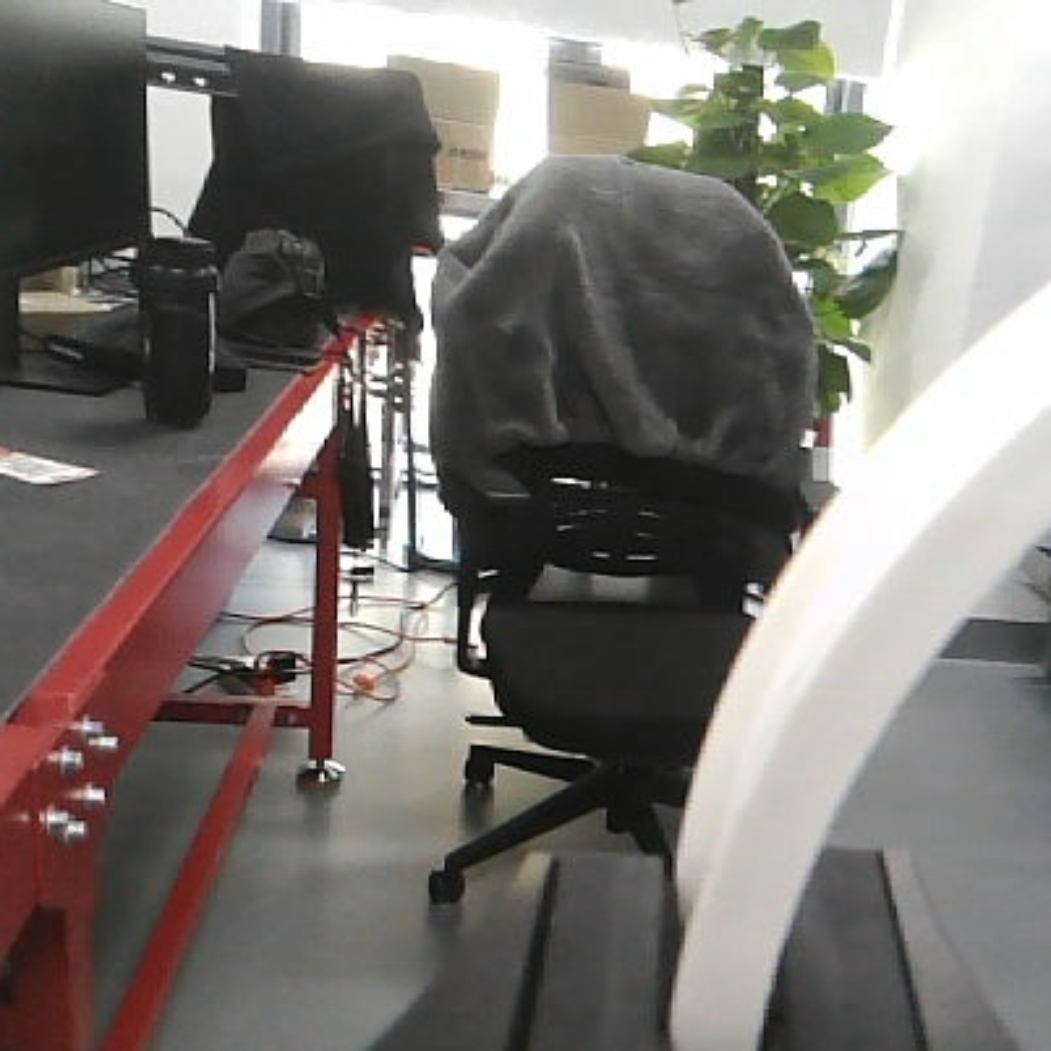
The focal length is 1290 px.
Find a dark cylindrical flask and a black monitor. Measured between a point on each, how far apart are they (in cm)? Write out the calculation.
Dark cylindrical flask: pixel (179, 267), depth ≈ 143.3 cm
Black monitor: pixel (56, 66), depth ≈ 147.8 cm
Difference in the image plane ≈ 28.4 cm
Depth difference = 147.8 − 143.3 = 4.5 cm
Distance = √(difference in the image plane² + depth difference²) = √(28.4² + 4.5²) = 28.8 cm
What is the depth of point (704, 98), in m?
3.066
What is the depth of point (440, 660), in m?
2.771
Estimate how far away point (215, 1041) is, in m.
1.634
